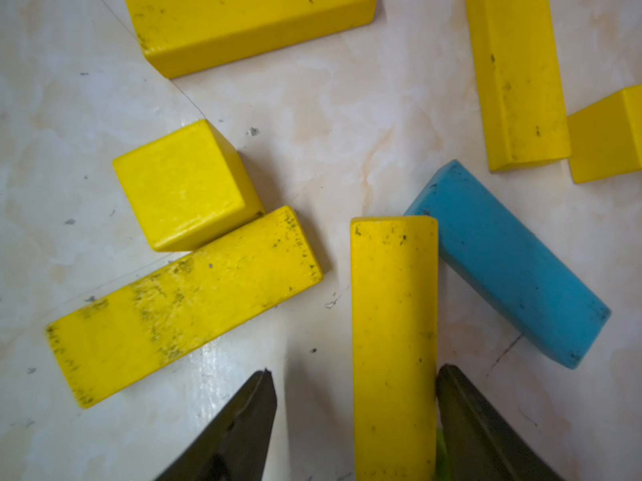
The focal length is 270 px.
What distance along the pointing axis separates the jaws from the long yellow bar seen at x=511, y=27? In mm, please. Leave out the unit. 74
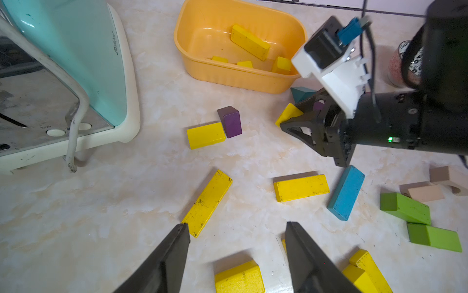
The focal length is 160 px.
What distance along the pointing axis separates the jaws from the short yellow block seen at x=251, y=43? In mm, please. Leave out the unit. 337
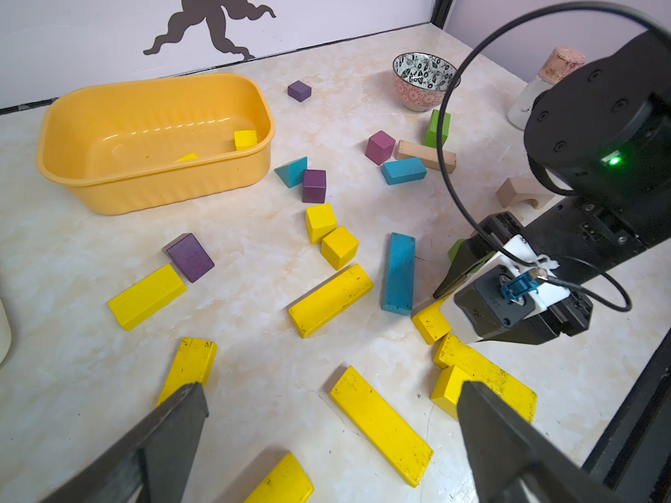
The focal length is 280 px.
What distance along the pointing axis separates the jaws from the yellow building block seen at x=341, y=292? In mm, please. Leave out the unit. 177
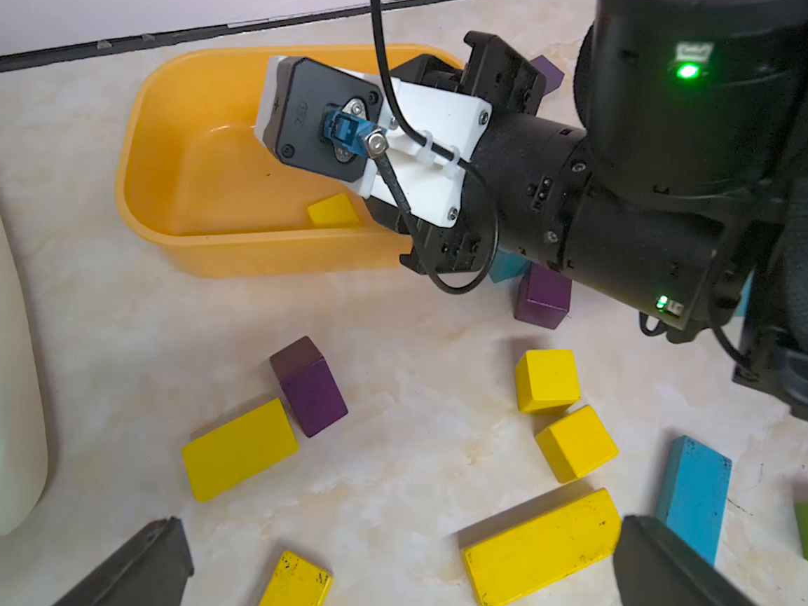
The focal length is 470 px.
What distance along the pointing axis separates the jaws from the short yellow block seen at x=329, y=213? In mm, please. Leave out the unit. 245
